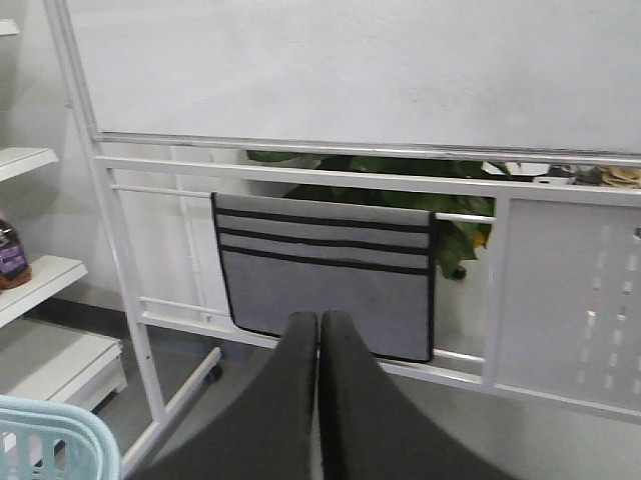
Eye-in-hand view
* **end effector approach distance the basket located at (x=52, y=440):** 0.169 meters
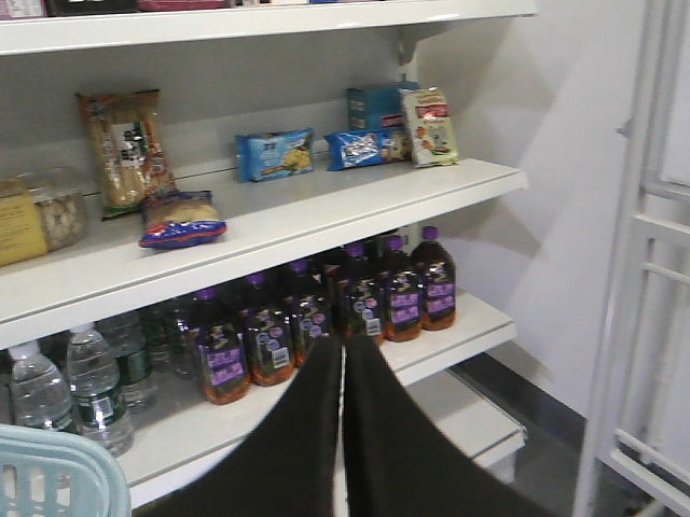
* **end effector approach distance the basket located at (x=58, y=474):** 0.167 meters
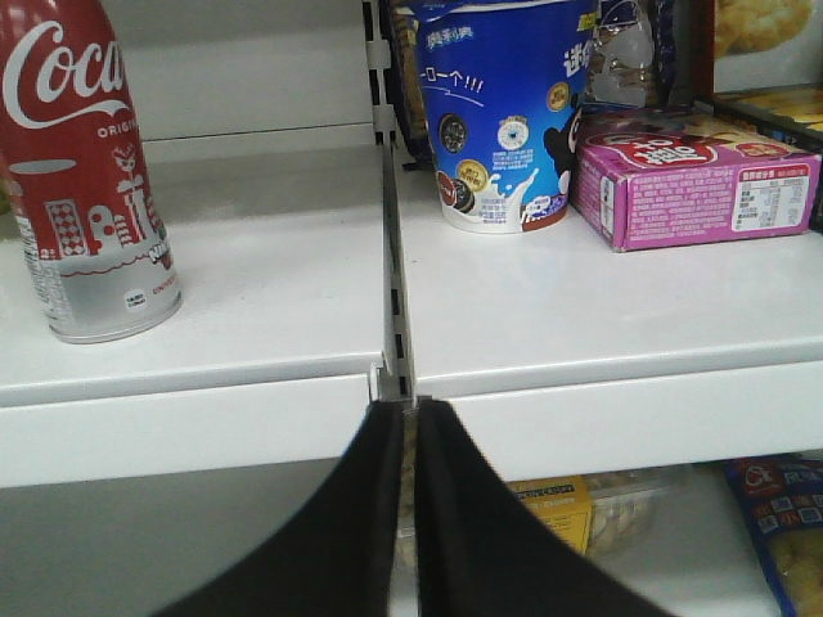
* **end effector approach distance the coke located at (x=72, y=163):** 0.121 meters
